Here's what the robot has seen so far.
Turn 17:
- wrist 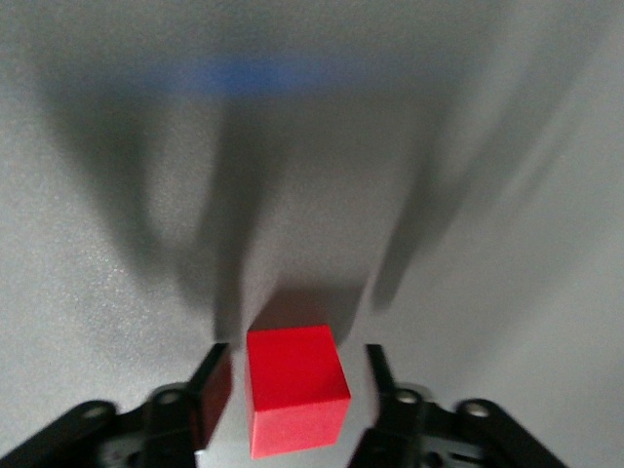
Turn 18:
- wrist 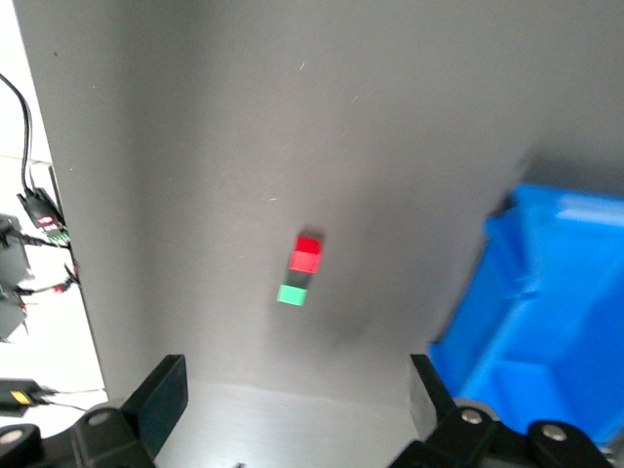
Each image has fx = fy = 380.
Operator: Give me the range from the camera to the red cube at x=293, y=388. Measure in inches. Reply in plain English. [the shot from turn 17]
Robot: Roughly 5.3 in.
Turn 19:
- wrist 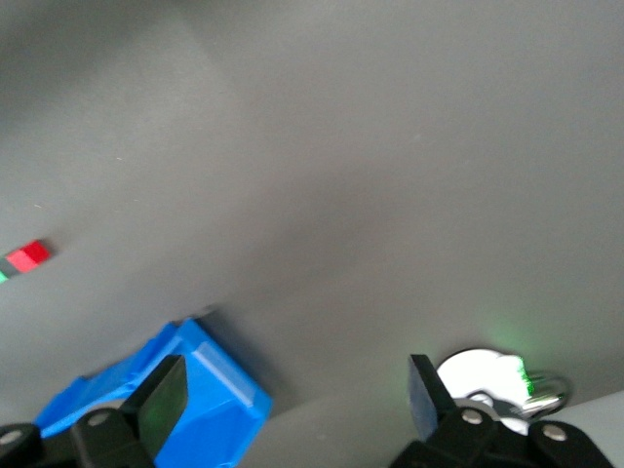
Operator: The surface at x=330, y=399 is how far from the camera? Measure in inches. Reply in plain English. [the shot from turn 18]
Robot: I'd estimate 31.1 in.
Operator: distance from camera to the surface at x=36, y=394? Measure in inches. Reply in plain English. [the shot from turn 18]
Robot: Roughly 31.6 in.
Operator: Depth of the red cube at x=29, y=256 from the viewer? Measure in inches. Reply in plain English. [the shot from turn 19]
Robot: I'd say 24.7 in.
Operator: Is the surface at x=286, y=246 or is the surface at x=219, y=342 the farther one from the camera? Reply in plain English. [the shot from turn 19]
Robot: The farther one is the surface at x=219, y=342.
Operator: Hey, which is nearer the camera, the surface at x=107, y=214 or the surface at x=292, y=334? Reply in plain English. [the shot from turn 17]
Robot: The surface at x=107, y=214 is the nearer one.
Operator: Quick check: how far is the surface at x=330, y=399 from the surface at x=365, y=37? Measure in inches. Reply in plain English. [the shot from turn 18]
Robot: Somewhere around 26.7 in.
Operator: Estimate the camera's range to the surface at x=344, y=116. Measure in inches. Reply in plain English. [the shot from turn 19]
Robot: Somewhere near 21.3 in.
